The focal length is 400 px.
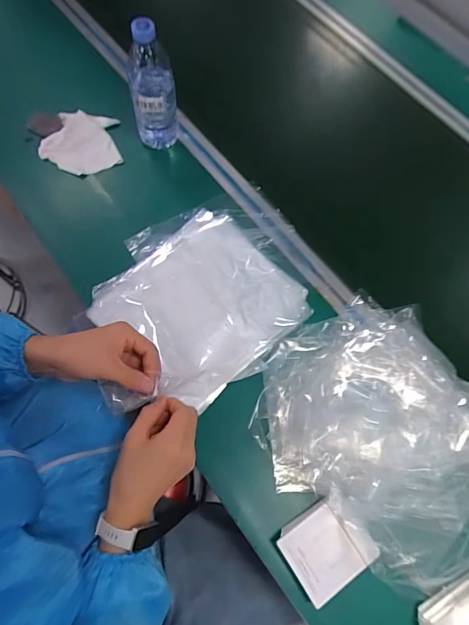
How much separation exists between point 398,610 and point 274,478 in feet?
0.655

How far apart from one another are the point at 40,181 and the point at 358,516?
702 mm

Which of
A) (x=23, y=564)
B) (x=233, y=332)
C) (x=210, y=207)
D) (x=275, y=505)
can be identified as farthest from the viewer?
(x=210, y=207)

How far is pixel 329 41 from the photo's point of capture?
0.876 meters

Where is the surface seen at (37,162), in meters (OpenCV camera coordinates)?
(-0.341, -0.259, 0.699)

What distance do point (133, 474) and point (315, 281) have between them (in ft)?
1.256

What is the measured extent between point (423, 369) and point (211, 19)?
1201 mm

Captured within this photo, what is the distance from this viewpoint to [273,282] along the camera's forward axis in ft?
2.071

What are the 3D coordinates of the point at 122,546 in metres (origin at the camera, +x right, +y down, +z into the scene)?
(-0.114, 0.237, 0.410)

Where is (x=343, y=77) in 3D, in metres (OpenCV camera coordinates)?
(0.249, -0.535, 0.920)

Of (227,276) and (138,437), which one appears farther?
(227,276)

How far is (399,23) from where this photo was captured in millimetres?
785

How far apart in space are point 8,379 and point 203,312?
26.8cm

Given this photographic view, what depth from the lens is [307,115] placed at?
3.607ft

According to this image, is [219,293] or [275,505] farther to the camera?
[219,293]

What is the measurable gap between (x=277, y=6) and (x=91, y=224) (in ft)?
2.406

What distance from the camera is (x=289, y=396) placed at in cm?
55.2

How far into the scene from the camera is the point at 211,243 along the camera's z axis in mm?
645

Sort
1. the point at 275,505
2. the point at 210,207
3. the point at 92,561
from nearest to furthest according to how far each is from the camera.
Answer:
the point at 92,561
the point at 275,505
the point at 210,207

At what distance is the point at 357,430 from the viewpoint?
21.18 inches

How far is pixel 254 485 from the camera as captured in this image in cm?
53.3

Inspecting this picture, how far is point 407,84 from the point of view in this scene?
2.669 ft

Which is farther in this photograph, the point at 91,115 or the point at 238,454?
the point at 91,115
